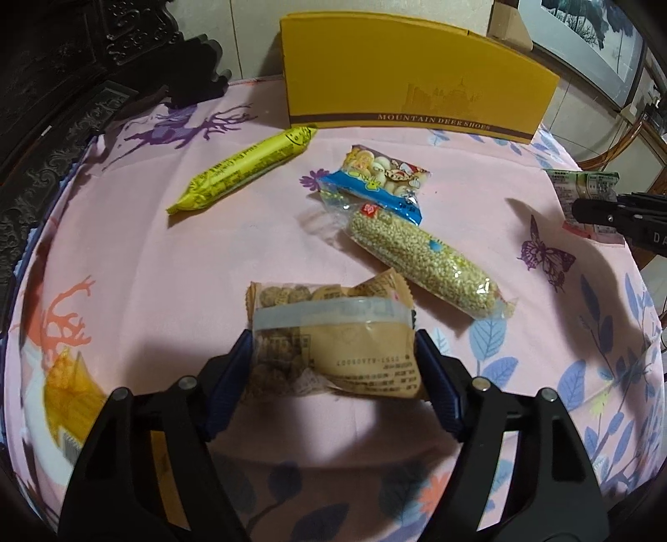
From the lens, the pink tablecloth @ x=137, y=267 is about 15 cm away.
From the viewpoint of this photo, the tan snack packet @ x=333, y=346 is 9 cm away.
The segment joining the tan snack packet @ x=333, y=346 and the pink tablecloth @ x=137, y=267 has a length of 16 cm.
